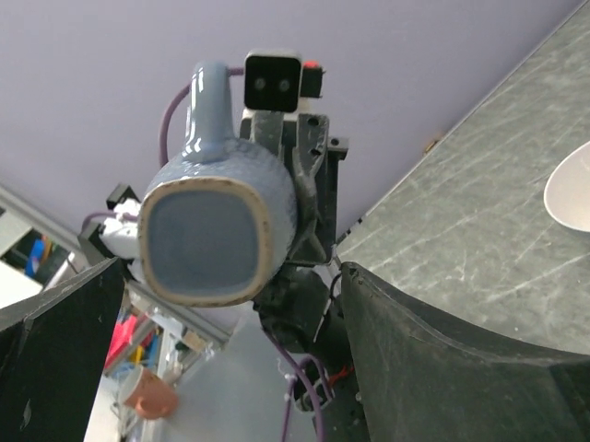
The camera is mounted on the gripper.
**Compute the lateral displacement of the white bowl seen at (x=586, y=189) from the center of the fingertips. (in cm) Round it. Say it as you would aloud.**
Right by thirty-two centimetres.

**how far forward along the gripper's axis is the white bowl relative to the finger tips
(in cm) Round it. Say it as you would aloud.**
Eighteen centimetres.

